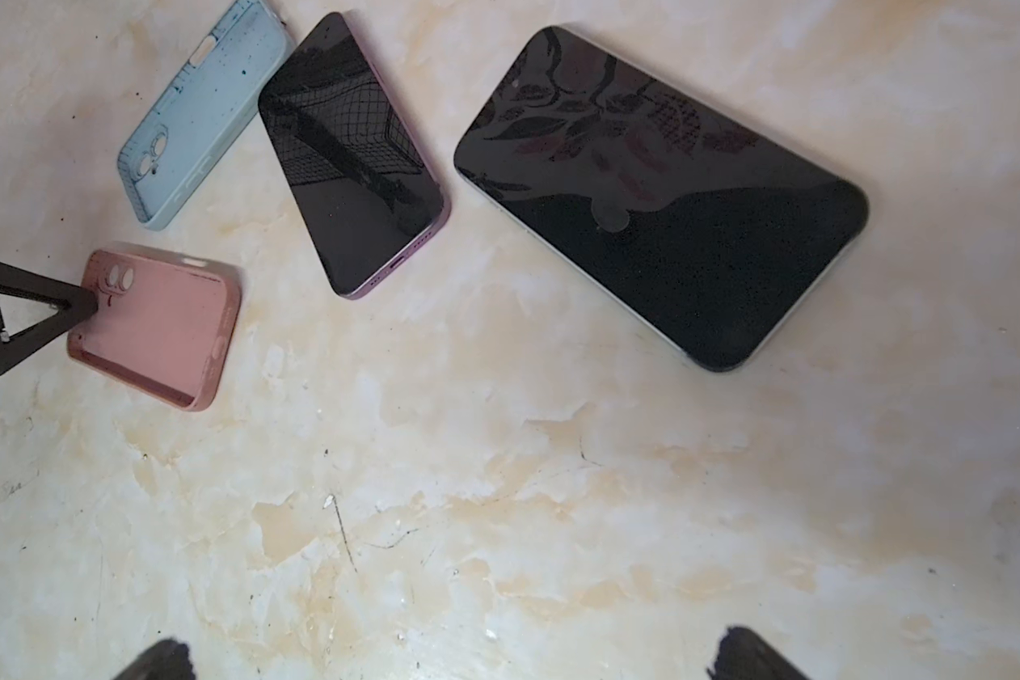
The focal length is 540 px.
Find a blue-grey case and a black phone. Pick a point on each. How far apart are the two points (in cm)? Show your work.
Blue-grey case: at (207, 105), depth ~ 35.3 cm
Black phone: at (702, 220), depth ~ 18.9 cm
Gap across the image ~ 26.7 cm
Depth gap = 35.3 - 18.9 = 16.4 cm
Total distance = sqrt(gap across the image**2 + depth gap**2) = sqrt(26.7**2 + 16.4**2) = 31.3 cm
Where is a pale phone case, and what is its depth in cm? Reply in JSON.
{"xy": [153, 338], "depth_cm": 33.7}
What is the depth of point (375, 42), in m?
0.295
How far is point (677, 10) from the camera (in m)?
0.216
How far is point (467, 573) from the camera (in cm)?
21.5
